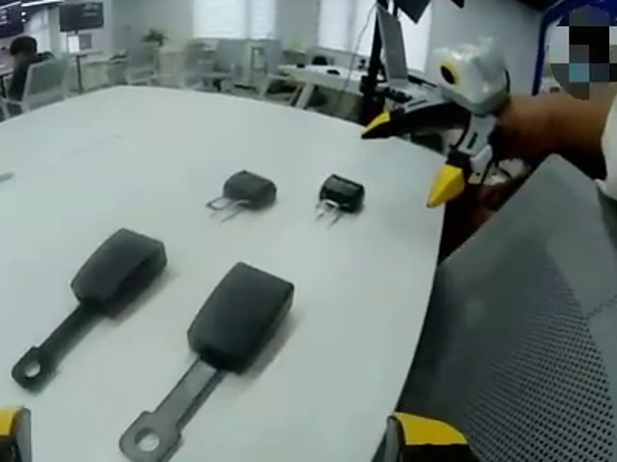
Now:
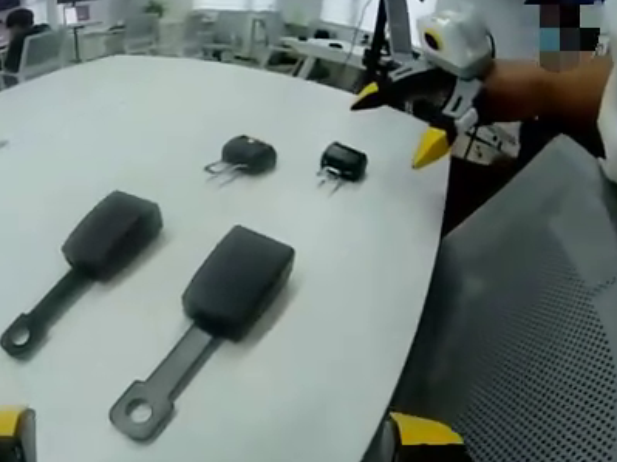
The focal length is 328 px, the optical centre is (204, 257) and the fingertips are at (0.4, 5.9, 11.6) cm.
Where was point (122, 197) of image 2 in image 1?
[129, 235]
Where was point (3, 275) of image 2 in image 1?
[12, 309]
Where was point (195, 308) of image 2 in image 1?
[200, 342]
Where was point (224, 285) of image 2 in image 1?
[228, 320]
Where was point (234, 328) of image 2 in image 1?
[237, 361]
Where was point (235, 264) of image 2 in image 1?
[238, 300]
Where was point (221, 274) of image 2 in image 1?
[225, 309]
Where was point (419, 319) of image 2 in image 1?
[416, 345]
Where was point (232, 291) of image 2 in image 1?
[235, 326]
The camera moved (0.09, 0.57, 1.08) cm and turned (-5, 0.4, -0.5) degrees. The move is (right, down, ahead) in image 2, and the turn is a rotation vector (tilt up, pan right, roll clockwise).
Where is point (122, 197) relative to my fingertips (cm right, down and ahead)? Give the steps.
In image 1: (129, 235)
Lens distortion: small
Corrected for the turn = (129, 235) rotated by (5, -0.4, 0.5) degrees = (126, 205)
Parallax in y = 205 - 197 = 8 px, too small to triangulate
Depth ~ 25.2 cm
Right of the camera ~ -6.5 cm
Down from the camera ~ -4.8 cm
From the fingertips = (right, down, depth) - fingertips = (-6.5, -4.8, 25.2) - (0.4, 5.9, 11.6) = (-6.9, -10.7, 13.6) cm
Is that point where the fingertips would close? no
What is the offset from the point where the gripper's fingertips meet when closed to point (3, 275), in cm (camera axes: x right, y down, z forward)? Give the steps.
In image 1: (12, 309)
Lens distortion: too large to triangulate
Depth ~ 23.5 cm
Right of the camera ~ -16.6 cm
Down from the camera ~ 1.5 cm
From the fingertips = (right, down, depth) - fingertips = (-16.6, 1.5, 23.5) - (0.4, 5.9, 11.6) = (-17.0, -4.4, 11.9) cm
Is that point where the fingertips would close? no
